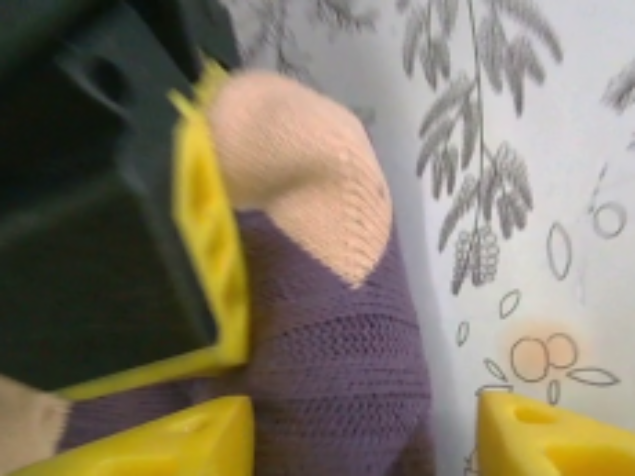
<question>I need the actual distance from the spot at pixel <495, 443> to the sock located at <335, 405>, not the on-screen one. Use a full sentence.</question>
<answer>The spot at pixel <495, 443> and the sock located at <335, 405> are 1.3 in apart.</answer>
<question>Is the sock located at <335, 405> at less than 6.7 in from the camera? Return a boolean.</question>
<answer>true</answer>
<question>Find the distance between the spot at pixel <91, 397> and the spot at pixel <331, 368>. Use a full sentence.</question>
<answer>The spot at pixel <331, 368> lies at a distance from the spot at pixel <91, 397> of about 1.7 in.</answer>
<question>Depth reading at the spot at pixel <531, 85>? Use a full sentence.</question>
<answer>The estimated depth of the spot at pixel <531, 85> from the camera is 4.5 in.</answer>
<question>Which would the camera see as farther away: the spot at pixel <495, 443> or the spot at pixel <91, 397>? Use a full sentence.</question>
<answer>Out of the spot at pixel <495, 443> and the spot at pixel <91, 397>, the one further from the camera is the spot at pixel <91, 397>.</answer>
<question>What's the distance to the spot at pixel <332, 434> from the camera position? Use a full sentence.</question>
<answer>Judging by eye, the spot at pixel <332, 434> is 3.8 in from the camera.</answer>
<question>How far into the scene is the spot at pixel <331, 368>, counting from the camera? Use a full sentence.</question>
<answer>Measured from the camera, the spot at pixel <331, 368> is 3.8 in away.</answer>
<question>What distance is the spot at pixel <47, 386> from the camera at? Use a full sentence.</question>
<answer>The image puts the spot at pixel <47, 386> at a depth of 3.7 in.</answer>
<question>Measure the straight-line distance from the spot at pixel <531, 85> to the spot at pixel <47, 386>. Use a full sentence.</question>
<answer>The actual distance between the spot at pixel <531, 85> and the spot at pixel <47, 386> is close to 4.4 in.</answer>
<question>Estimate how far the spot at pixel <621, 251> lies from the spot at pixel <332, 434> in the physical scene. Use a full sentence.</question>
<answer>The segment joining the spot at pixel <332, 434> and the spot at pixel <621, 251> has a length of 2.6 in.</answer>
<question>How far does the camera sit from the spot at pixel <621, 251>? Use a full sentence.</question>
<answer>The depth at the spot at pixel <621, 251> is 4.0 in.</answer>
